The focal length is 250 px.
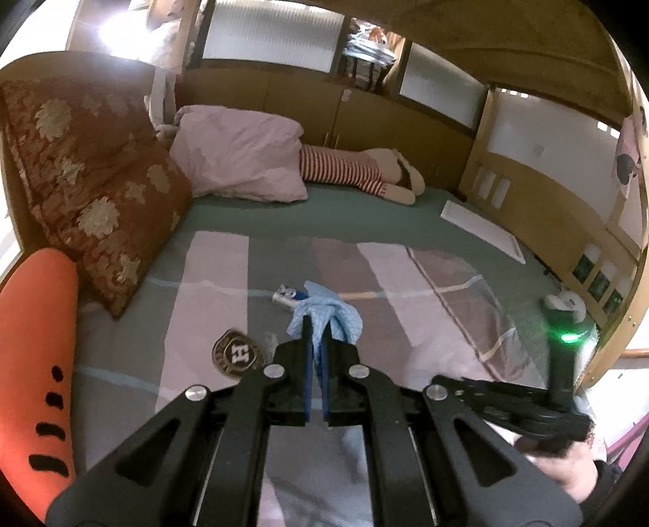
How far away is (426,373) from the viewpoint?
0.354 meters

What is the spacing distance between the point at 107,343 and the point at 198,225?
37.1 cm

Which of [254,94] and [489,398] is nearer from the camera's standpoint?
[489,398]

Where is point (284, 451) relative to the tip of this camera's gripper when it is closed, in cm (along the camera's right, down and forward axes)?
(-3.4, 18.6, 9.4)

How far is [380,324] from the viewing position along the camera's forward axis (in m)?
0.431

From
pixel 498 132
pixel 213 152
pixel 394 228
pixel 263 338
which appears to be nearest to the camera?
pixel 263 338

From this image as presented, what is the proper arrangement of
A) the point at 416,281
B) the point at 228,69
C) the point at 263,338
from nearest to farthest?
the point at 263,338 < the point at 416,281 < the point at 228,69

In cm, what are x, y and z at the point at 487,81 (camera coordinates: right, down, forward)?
(118.0, -122.4, 103.9)

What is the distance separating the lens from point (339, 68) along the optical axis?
1107mm

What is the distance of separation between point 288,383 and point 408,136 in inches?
62.16

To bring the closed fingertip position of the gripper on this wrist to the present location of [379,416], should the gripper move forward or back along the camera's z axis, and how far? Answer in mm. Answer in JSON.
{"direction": "back", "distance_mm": 73}

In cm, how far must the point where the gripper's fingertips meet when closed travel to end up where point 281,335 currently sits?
25.7

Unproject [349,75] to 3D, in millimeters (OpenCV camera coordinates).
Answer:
(205, -1097, 1165)

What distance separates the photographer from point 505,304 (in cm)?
56.8

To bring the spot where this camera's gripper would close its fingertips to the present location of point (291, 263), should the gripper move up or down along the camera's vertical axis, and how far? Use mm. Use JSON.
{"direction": "up", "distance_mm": 29}

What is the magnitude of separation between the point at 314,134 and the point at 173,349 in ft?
4.045

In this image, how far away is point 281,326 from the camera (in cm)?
38.4

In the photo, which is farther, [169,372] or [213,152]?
[213,152]

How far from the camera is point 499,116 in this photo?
1.181 m

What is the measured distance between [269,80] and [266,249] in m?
0.996

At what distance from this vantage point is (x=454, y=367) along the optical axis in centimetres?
36.7

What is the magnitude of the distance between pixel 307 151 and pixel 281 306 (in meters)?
0.764

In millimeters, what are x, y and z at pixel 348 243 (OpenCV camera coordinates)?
(88, -45, 643)

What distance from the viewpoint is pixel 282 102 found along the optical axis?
1.077 metres

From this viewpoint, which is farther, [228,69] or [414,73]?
[414,73]

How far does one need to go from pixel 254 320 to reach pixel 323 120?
1166 mm

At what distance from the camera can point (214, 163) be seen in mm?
686
